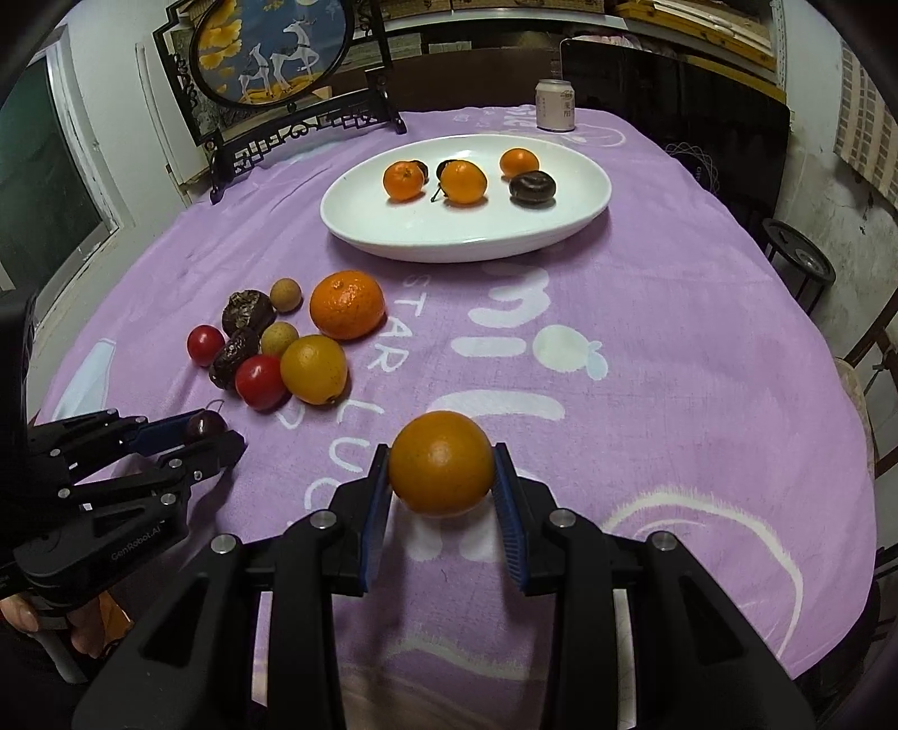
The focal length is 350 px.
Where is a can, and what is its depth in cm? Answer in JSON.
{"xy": [554, 105], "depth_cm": 40.8}
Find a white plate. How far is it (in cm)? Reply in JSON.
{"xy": [365, 225], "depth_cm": 27.9}
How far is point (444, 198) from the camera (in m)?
0.295
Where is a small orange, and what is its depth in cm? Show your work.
Pixel: (442, 462)
Edges: (389, 463), (494, 463)
Span in pixels = 494 − 389 = 105 px
Real span ≈ 3.3 cm
Distance = focal length × real span ÷ span in pixels = 350 × 3.3 ÷ 105 = 11.0 cm
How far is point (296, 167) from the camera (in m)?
0.488
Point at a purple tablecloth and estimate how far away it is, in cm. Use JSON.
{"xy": [645, 292], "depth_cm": 19.5}
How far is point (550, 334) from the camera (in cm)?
18.4
